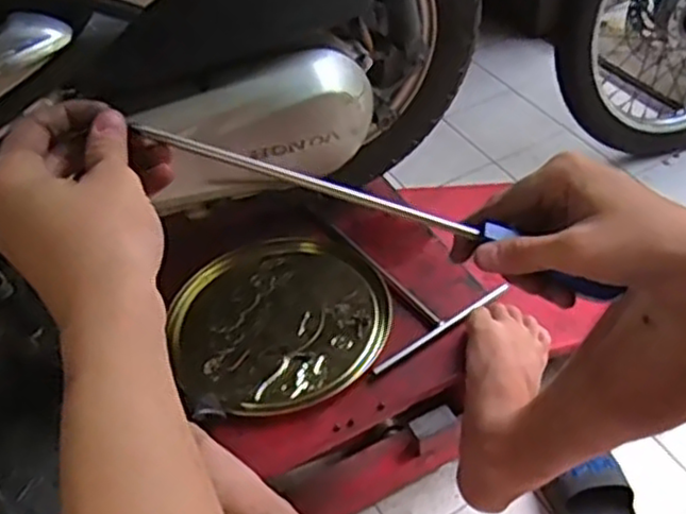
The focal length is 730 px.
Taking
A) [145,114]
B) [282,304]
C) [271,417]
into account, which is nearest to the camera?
[145,114]

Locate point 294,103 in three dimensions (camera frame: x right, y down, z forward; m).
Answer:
(-0.044, -0.140, 0.672)

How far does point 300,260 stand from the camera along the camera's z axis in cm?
93.6

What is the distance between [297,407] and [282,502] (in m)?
0.115

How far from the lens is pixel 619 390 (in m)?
0.571

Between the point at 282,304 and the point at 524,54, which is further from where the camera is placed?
the point at 524,54

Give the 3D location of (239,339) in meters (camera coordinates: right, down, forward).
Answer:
(-0.119, 0.096, 0.860)

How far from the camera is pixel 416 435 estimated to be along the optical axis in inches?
39.19

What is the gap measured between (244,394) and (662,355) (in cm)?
44.6

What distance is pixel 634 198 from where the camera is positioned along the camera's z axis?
37.5 centimetres

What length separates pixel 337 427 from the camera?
29.95 inches

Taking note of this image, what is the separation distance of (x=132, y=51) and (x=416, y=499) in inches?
29.07

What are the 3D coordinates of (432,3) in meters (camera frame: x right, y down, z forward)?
(0.102, -0.289, 0.828)

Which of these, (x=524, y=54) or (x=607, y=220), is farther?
(x=524, y=54)

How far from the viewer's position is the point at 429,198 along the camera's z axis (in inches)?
53.04

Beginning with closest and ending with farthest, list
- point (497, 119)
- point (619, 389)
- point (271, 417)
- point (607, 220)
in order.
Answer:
point (607, 220), point (619, 389), point (271, 417), point (497, 119)

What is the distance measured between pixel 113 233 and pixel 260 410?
1.670 ft

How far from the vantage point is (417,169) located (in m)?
1.572

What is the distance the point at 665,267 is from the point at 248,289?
62.3 cm

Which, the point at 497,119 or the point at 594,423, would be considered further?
the point at 497,119

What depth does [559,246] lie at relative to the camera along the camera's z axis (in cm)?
36.9

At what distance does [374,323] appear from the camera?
0.848 m

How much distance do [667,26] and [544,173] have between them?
114.5cm
